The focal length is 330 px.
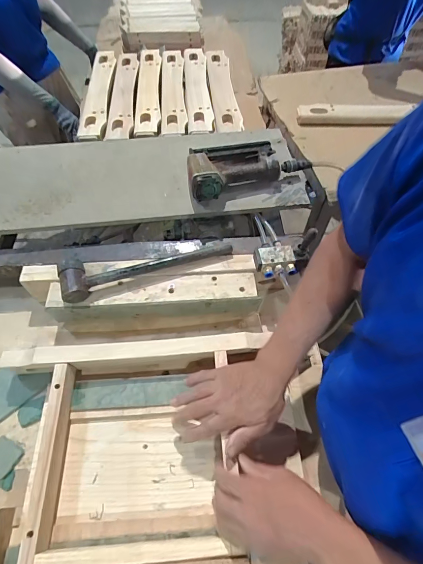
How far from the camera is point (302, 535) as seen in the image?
0.367m

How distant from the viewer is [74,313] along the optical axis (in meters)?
0.624

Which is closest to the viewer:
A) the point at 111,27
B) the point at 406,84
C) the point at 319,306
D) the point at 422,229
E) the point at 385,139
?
the point at 422,229

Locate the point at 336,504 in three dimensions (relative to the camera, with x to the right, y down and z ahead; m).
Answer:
(0.194, 0.345, 0.509)

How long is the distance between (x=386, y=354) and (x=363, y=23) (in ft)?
4.861

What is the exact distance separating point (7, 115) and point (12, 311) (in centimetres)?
85.9

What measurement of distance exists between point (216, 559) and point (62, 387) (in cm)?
32.7

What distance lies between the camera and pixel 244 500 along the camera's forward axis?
40.1 centimetres

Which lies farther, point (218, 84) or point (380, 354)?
point (218, 84)

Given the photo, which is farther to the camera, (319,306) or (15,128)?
(15,128)

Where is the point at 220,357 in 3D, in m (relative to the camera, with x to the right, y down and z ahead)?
(0.015, 0.129, 0.563)

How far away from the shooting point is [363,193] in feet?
1.212

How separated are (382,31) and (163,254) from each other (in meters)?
1.306

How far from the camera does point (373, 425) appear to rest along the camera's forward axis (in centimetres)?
32.5

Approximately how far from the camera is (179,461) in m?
0.523

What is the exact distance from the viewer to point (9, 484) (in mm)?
517

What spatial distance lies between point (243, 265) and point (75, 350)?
0.348m

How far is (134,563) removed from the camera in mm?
415

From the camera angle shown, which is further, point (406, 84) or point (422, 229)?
point (406, 84)

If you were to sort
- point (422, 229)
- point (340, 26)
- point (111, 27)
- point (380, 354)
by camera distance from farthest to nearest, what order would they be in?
point (111, 27)
point (340, 26)
point (380, 354)
point (422, 229)

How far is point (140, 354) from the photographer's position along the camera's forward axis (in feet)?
1.855

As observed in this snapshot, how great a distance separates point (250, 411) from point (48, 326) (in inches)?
17.54

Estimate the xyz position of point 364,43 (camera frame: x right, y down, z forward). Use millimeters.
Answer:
(602, -937, 1288)
